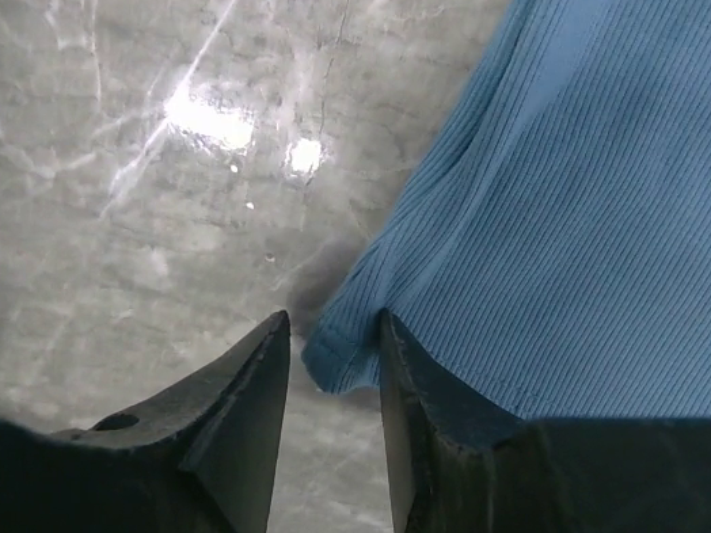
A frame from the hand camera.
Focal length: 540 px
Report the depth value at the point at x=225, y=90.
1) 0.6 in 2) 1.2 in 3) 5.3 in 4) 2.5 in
3) 5.3 in

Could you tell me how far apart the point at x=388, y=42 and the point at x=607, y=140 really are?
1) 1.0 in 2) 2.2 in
2) 2.2 in

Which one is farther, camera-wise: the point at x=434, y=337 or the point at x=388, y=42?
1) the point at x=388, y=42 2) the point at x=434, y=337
2) the point at x=434, y=337

